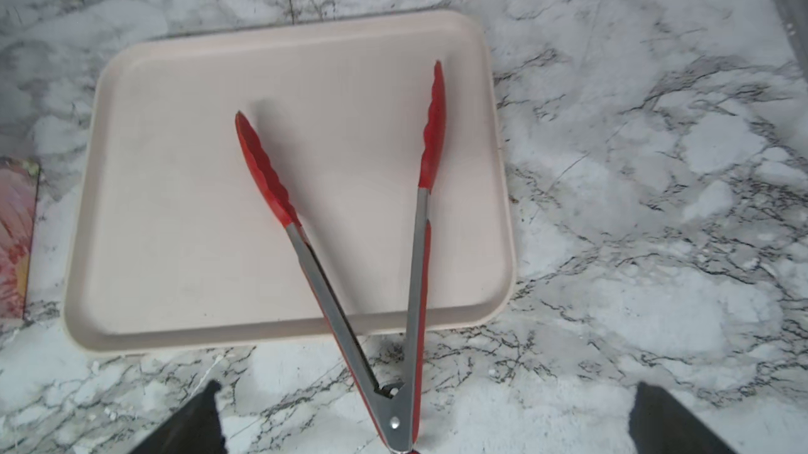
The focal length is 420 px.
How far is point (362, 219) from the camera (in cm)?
30.2
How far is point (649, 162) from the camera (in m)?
0.303
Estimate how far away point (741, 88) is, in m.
0.315
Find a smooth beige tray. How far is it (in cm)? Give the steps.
Position in the image: (183, 265)
Edges: (81, 196), (502, 164)
Size in the image = sqrt((502 - 81)^2 + (196 - 164)^2) = 422 px
True size ≈ 31.1 cm
Depth = focal length * true size / size in the image = 420 * 31.1 / 422 = 31.0 cm
